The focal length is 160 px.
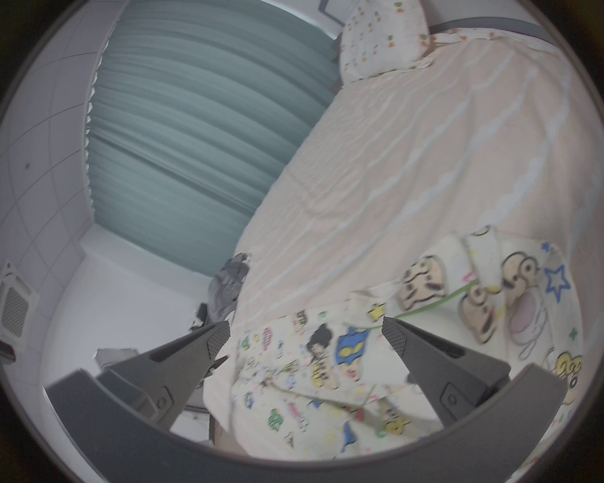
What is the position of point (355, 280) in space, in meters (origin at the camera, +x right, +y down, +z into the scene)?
(0.072, 0.052, 0.210)

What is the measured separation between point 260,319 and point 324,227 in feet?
1.003

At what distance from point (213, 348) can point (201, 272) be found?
9.440 feet

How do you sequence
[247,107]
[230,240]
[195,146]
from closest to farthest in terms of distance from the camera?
[247,107]
[195,146]
[230,240]

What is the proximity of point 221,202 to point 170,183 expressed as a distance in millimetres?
615

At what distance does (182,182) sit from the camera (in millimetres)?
1397

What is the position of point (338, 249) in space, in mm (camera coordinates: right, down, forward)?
(62, 13, 269)

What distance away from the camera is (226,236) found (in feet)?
6.301

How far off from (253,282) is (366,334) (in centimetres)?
55.9

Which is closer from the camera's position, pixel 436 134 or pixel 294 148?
pixel 436 134

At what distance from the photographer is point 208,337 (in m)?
0.066

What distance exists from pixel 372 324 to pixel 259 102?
153.4 centimetres

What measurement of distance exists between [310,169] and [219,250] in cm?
193.2

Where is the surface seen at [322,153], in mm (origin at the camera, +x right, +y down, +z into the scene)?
(75, -320, 546)

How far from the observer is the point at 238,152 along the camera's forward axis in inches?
50.67

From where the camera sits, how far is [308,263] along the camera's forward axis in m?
0.332

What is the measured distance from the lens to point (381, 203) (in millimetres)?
225

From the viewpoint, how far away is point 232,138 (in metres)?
1.195

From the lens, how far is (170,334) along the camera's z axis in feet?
5.875

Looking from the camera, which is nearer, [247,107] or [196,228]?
[247,107]

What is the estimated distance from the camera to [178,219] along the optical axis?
168.6cm

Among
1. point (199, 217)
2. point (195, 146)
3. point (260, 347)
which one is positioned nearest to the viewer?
point (260, 347)

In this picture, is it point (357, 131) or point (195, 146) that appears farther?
point (195, 146)
